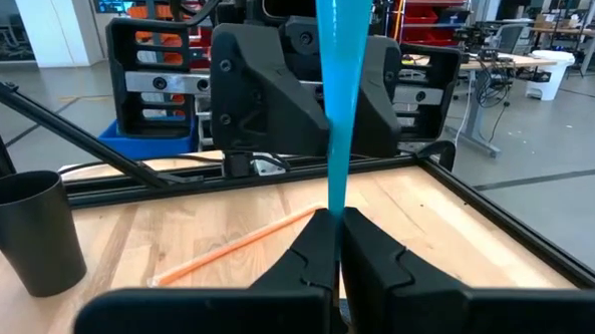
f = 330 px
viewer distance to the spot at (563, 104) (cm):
387.9
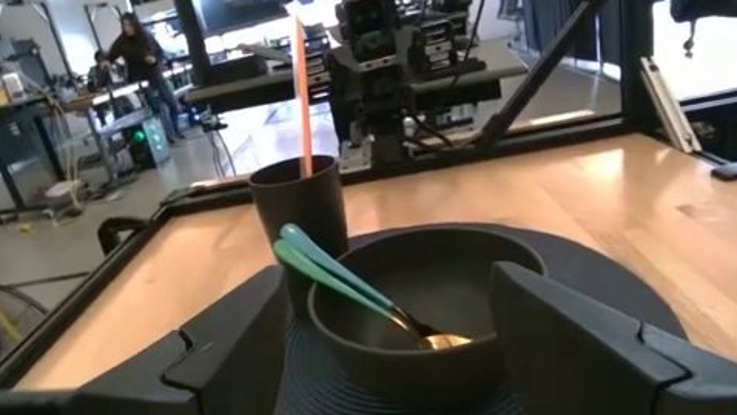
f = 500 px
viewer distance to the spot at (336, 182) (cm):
45.0
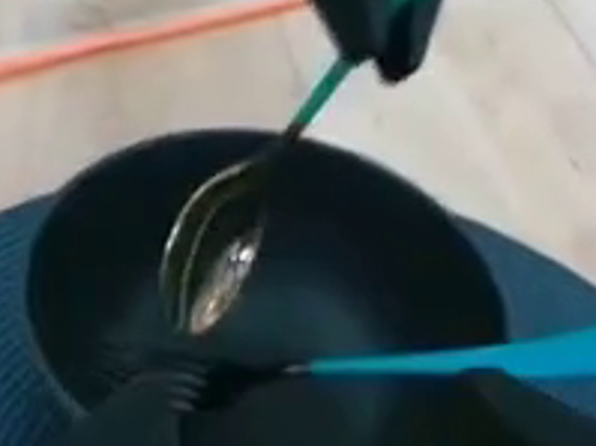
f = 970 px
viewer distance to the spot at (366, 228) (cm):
34.6
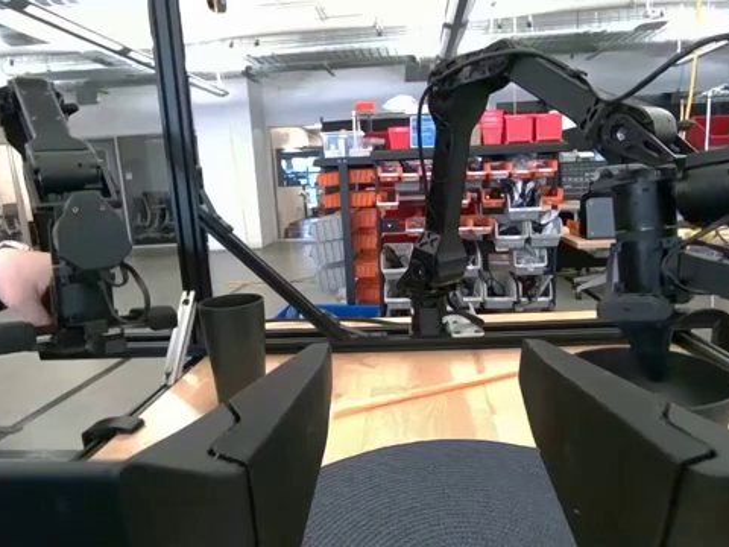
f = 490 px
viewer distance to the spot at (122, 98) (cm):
510.5
